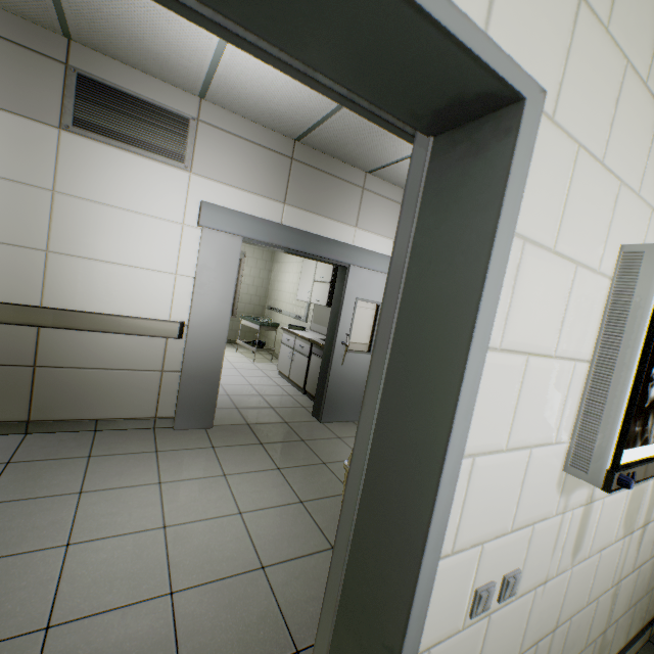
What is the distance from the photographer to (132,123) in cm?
289

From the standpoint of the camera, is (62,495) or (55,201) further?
(55,201)

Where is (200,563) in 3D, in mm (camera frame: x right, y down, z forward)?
(-738, 1383, 1911)

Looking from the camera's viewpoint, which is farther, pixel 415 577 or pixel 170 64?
pixel 170 64

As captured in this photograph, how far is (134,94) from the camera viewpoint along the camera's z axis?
287 centimetres

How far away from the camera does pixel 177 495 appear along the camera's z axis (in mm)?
2455

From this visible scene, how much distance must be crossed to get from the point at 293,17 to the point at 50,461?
3.33 meters

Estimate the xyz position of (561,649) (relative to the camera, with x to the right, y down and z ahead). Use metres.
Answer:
(0.92, 1.26, 1.28)

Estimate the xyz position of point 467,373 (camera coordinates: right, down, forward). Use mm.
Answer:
(290, 96, 674)

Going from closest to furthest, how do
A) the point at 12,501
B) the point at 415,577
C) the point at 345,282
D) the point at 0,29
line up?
the point at 415,577 → the point at 12,501 → the point at 0,29 → the point at 345,282

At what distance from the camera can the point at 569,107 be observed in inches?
28.2

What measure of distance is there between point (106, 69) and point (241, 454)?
359 cm

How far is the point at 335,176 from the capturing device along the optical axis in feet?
13.0

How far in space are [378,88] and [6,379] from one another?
364 cm

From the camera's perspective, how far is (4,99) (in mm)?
2492

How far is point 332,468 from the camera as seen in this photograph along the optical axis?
3.26 meters

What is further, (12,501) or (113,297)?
(113,297)

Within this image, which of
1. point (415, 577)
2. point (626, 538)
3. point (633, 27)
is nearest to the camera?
point (415, 577)

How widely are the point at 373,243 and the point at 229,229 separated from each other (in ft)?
6.37

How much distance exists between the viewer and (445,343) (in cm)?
72

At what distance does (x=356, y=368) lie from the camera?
450cm

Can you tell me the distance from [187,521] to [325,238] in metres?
3.07

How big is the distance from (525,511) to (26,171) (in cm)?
385
